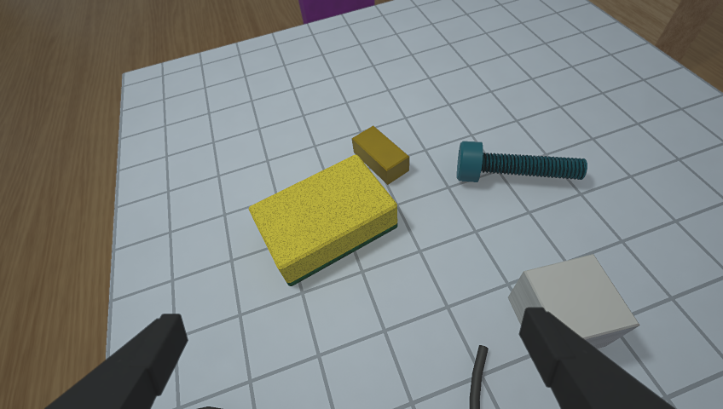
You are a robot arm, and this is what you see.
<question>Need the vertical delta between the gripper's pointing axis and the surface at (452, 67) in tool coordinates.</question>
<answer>Up 2.4 centimetres.</answer>
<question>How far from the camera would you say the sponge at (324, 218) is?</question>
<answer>31.7 centimetres.</answer>
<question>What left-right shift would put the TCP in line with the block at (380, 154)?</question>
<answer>Right 2.7 centimetres.</answer>
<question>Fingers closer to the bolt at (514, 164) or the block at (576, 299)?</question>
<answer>The block.</answer>
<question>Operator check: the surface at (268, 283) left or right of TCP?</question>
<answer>Left.</answer>
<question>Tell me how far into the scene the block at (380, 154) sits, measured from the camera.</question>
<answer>36.9 centimetres.</answer>
